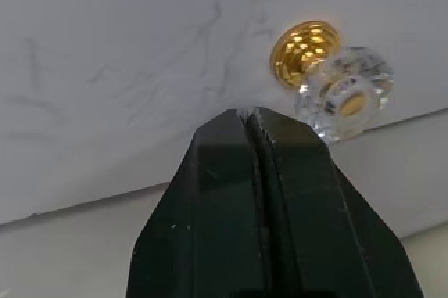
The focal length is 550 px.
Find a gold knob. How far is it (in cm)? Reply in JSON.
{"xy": [314, 40], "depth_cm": 9.2}
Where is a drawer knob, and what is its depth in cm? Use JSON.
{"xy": [341, 85], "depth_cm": 9.4}
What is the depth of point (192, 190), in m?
0.070
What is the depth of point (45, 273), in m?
0.115
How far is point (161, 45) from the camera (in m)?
0.085
